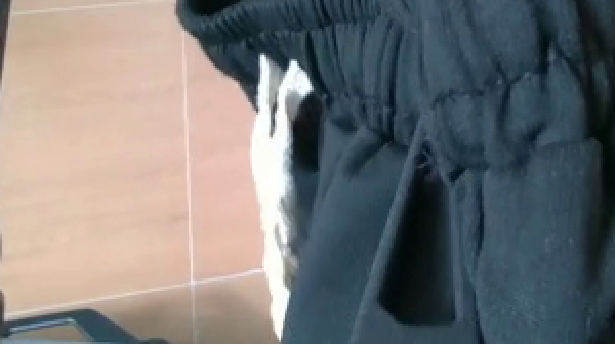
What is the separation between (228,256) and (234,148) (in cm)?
26.0

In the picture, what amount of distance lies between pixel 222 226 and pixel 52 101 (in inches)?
19.97

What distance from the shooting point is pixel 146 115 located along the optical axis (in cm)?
155.5

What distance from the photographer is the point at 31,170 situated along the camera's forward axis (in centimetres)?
148.0

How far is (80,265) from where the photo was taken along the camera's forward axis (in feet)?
4.45

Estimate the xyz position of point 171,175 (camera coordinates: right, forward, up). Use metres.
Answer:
(-0.275, 1.464, -0.005)

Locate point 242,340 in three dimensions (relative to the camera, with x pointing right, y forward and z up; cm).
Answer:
(-11.0, 125.8, -30.7)

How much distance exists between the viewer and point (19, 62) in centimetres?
164.9

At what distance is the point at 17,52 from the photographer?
5.465 feet

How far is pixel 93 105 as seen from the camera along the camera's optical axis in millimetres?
1573

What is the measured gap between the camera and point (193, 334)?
4.164ft

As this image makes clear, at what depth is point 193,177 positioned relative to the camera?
4.787 feet

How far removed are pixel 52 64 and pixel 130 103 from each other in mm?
222

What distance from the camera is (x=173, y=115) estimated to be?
5.093 ft

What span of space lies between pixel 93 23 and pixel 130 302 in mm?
753

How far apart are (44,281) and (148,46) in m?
0.61

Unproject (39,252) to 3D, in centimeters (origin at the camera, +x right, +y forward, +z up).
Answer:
(-49.4, 137.4, -15.1)
